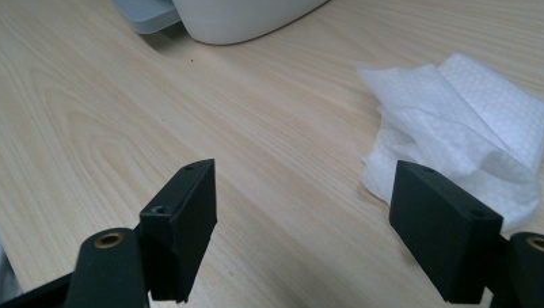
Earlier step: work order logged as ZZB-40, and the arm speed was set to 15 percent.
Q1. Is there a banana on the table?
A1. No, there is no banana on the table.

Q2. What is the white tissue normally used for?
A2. Wiping or cleaning

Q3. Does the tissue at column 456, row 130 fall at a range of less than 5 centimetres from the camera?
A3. no

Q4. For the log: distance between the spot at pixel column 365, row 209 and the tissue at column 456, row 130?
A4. Just about 5.2 centimetres.

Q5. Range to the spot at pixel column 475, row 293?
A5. It's about 6.7 centimetres away.

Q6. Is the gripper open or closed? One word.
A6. Open

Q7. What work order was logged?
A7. The work order logged was ZZB-40.

